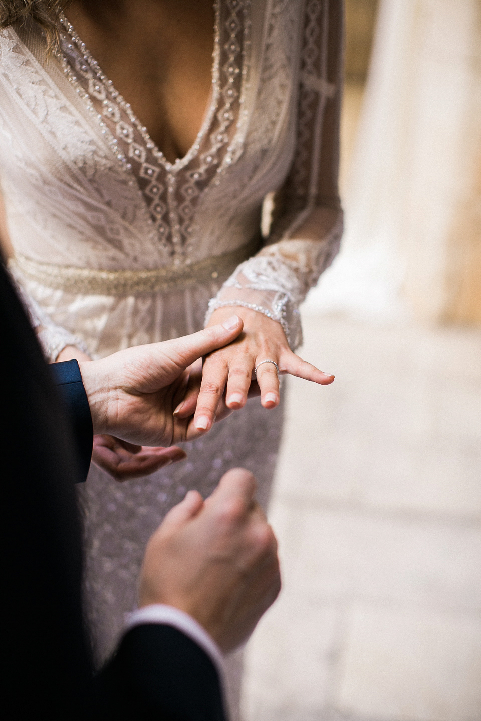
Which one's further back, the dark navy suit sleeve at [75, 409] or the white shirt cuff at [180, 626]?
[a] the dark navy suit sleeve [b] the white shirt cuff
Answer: a
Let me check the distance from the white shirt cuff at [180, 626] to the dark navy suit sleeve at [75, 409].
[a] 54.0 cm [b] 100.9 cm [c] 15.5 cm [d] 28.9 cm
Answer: d
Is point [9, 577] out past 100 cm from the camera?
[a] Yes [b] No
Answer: b
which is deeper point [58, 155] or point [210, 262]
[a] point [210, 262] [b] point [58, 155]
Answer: a
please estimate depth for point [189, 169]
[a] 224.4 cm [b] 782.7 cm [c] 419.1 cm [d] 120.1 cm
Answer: d
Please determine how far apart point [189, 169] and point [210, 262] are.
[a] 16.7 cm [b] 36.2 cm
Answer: a
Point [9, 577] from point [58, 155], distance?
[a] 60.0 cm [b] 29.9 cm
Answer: a
